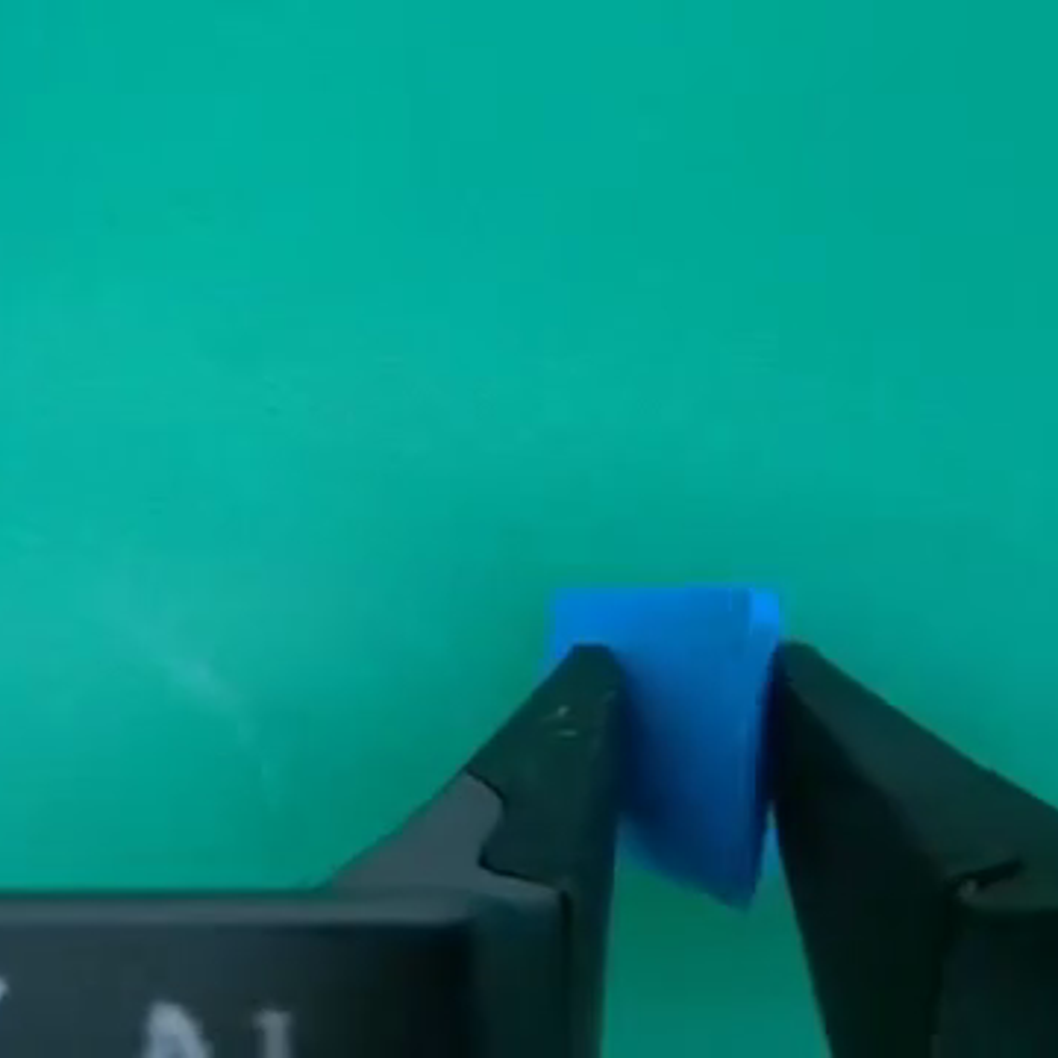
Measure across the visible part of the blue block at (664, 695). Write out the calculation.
Real span ≈ 2.8 cm
Edge pixels: (664, 589), (664, 871)
Apparent span = 871 − 589 = 282 px
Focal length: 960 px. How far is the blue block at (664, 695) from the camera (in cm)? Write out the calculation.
Distance from the camera = focal length × real span ÷ apparent span = 960 × 2.8 ÷ 282 = 9.5 cm
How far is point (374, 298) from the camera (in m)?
0.117
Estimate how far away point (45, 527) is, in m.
0.112
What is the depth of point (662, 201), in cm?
11.9
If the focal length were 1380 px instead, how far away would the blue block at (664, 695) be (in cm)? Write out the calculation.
Distance from the camera = focal length × real span ÷ apparent span = 1380 × 2.8 ÷ 282 = 13.7 cm
